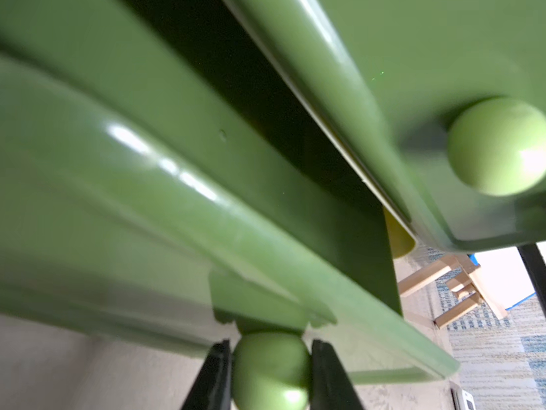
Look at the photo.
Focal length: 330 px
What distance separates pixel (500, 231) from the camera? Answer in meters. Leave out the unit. 0.131
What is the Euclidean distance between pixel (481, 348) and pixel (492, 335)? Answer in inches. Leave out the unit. 1.2
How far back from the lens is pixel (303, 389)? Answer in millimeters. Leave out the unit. 89
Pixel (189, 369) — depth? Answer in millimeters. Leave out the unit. 126
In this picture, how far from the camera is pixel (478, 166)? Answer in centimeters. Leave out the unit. 7.5
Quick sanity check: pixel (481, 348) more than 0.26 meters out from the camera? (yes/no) Yes.
